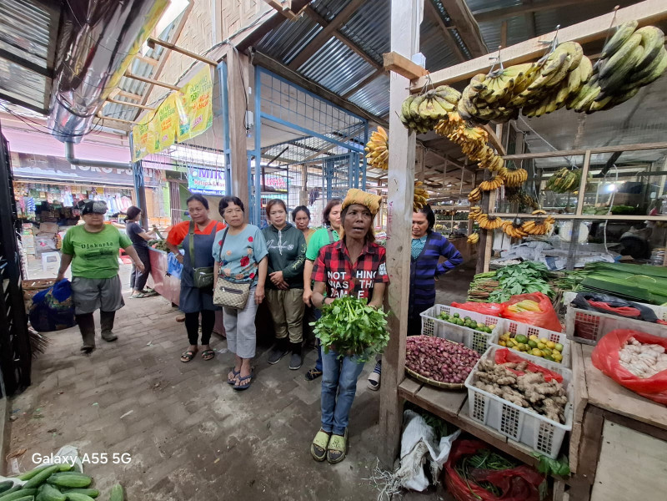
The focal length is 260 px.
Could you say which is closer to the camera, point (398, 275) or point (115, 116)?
point (398, 275)

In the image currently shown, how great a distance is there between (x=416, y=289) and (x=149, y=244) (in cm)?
612

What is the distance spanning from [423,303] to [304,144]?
534cm

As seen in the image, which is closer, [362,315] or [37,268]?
[362,315]

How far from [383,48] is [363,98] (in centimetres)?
118

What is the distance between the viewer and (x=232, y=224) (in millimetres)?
2756

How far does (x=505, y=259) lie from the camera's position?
16.2ft

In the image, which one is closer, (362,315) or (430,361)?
(362,315)

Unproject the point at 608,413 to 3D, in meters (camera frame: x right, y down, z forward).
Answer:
(1.17, 0.70, 1.11)

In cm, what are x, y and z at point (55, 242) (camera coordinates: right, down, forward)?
(-870, -25, 810)

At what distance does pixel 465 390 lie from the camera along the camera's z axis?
1.90m

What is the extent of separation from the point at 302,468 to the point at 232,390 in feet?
3.96

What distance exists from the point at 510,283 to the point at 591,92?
122 inches

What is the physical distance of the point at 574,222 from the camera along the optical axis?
4.56 m

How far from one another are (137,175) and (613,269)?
33.8 ft

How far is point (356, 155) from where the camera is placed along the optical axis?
5641 millimetres

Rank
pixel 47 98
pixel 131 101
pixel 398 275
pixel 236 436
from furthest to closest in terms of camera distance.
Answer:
1. pixel 131 101
2. pixel 47 98
3. pixel 236 436
4. pixel 398 275

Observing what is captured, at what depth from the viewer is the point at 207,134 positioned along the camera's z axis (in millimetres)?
5824

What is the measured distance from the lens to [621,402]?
111 cm

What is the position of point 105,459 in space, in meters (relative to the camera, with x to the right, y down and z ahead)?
(-1.76, 1.61, 2.00)

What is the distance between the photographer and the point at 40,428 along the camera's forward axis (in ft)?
7.38

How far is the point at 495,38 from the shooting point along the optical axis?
13.2ft

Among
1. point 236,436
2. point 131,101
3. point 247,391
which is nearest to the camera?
point 236,436
